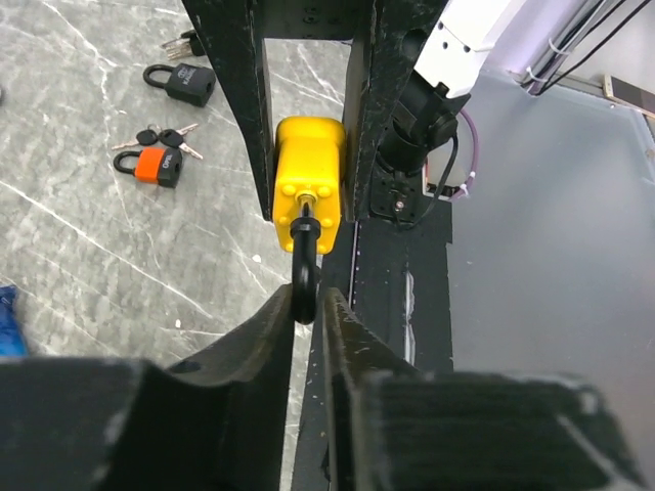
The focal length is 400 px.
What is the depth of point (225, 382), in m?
0.061
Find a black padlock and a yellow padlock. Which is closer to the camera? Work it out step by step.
Black padlock: pixel (189, 84), depth: about 51.4 cm
Yellow padlock: pixel (310, 143), depth: about 14.9 cm
Comparison: 14.9 < 51.4
Closer to the camera: yellow padlock
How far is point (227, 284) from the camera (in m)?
0.423
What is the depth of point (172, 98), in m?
0.528
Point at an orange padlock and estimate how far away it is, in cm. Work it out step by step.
Pixel: (158, 166)
Edge pixels: (113, 165), (181, 168)
Span in pixels = sqrt((181 - 113)^2 + (168 - 165)^2) = 68 px
Actual span: about 7.5 cm
Distance = focal length * actual span / span in pixels = 400 * 7.5 / 68 = 44.1 cm
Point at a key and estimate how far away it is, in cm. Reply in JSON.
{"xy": [171, 138], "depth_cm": 48.9}
